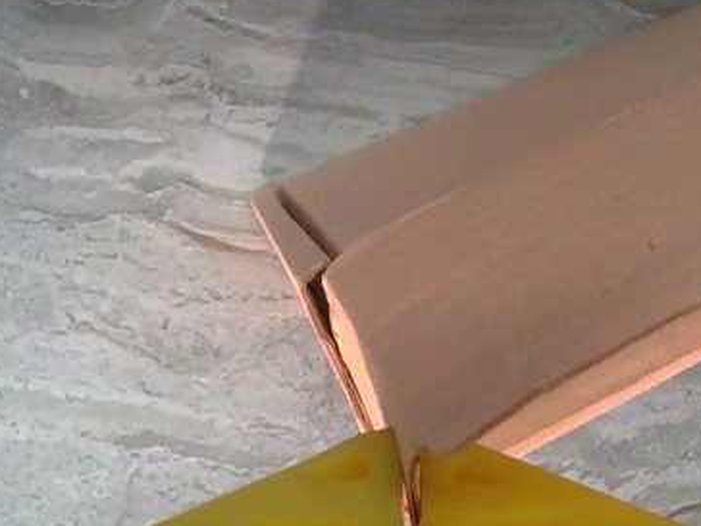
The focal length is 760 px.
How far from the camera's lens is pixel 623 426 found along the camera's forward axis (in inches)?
9.26

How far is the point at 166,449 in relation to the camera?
0.693ft

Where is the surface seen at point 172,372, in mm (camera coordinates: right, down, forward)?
(-47, 29, 207)

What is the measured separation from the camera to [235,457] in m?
0.21

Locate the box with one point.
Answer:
(659, 230)

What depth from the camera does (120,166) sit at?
0.19 m

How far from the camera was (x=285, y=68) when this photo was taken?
0.20m

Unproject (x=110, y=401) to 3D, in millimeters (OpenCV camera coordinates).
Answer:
(-63, 36, 206)

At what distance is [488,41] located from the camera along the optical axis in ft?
0.67

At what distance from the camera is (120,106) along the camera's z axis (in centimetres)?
19.1

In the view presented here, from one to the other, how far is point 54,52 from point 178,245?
5.7 centimetres

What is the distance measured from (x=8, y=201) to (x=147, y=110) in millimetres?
40

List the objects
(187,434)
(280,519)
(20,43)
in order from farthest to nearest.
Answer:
1. (187,434)
2. (20,43)
3. (280,519)

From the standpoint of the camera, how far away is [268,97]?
197mm

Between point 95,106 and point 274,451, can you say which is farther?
point 274,451

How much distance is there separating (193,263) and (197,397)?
3.7cm

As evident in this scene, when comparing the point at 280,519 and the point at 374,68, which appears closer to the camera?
the point at 280,519

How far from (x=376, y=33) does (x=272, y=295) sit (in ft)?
0.25
